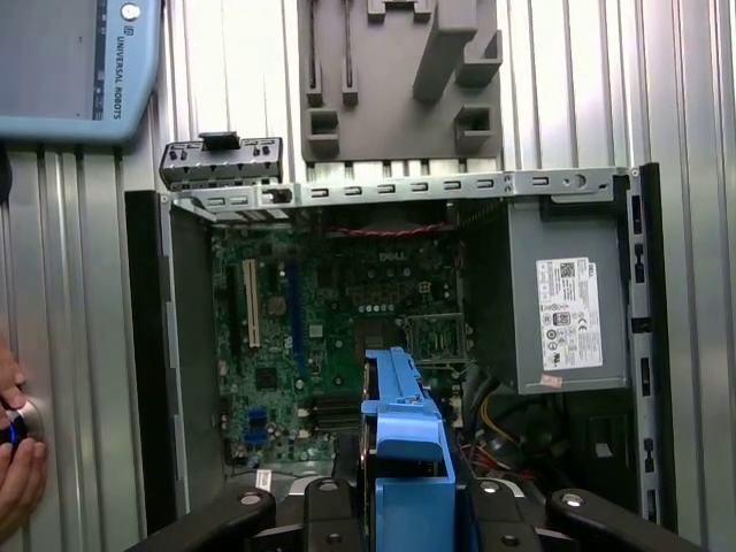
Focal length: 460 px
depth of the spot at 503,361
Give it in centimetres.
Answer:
35.0
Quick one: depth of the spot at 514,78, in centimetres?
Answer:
47.7
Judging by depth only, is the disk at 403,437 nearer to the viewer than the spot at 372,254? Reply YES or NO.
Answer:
YES
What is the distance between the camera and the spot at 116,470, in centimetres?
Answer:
47.3
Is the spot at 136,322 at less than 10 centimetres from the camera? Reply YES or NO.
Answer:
NO
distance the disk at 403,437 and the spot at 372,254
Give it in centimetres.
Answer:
34.2
